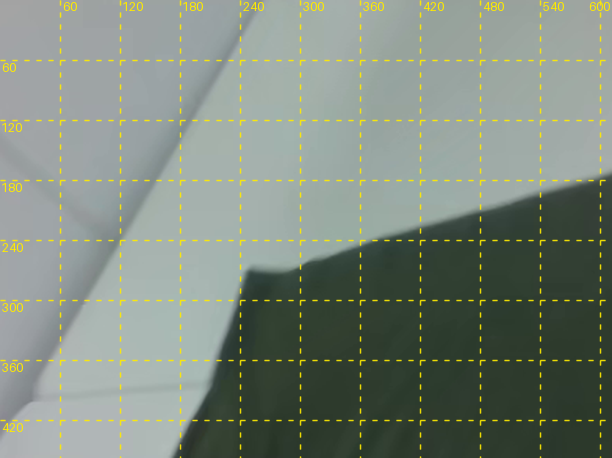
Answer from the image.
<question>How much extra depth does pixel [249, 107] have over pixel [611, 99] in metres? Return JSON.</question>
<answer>{"answer_m": 0.403}</answer>
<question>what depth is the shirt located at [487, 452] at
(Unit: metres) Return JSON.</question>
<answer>{"answer_m": 0.450}</answer>
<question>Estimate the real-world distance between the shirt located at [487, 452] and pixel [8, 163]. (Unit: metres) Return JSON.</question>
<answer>{"answer_m": 0.643}</answer>
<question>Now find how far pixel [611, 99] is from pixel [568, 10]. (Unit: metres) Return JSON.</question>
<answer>{"answer_m": 0.132}</answer>
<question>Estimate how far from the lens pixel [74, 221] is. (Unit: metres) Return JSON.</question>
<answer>{"answer_m": 0.981}</answer>
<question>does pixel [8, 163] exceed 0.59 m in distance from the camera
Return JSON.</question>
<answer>{"answer": true}</answer>
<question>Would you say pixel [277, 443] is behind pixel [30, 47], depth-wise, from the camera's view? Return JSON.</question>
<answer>{"answer": false}</answer>
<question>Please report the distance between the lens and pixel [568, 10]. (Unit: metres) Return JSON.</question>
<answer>{"answer_m": 0.696}</answer>
